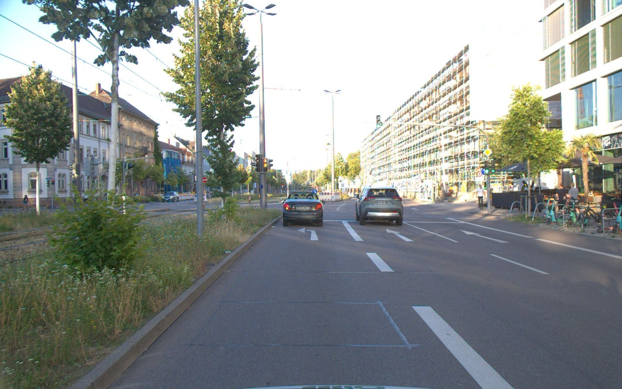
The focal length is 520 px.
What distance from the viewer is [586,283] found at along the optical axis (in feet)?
29.1

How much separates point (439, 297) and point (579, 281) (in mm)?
3221

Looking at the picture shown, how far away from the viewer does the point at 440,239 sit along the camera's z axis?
16.7 m

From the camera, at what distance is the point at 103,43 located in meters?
7.21

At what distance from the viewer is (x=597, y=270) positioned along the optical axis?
10.4 meters

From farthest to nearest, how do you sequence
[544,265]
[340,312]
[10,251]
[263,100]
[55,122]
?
[263,100] > [55,122] > [10,251] > [544,265] > [340,312]

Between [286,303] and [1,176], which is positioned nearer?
[286,303]

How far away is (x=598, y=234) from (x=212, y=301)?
52.9 ft

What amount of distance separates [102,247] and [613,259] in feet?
36.2

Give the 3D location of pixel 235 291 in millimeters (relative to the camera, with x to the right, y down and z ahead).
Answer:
(-1224, 1441, 7907)

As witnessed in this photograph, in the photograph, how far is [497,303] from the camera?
7238mm

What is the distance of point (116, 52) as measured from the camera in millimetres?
7408

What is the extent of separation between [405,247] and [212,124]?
7688 millimetres

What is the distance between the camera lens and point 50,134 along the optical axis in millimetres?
26598

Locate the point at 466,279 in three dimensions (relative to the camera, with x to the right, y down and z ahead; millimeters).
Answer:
(2615, 1471, 9132)

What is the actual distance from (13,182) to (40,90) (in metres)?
41.6

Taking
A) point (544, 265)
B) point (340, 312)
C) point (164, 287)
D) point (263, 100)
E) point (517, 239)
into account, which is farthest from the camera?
point (263, 100)

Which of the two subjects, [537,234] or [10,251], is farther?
[537,234]

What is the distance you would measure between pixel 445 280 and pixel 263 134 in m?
25.4

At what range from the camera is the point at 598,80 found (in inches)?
1380

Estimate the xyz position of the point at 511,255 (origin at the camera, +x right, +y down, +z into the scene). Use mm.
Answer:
(4801, 1497, 12884)

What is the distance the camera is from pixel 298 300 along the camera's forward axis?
23.9 ft

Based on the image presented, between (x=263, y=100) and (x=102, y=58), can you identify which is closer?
(x=102, y=58)
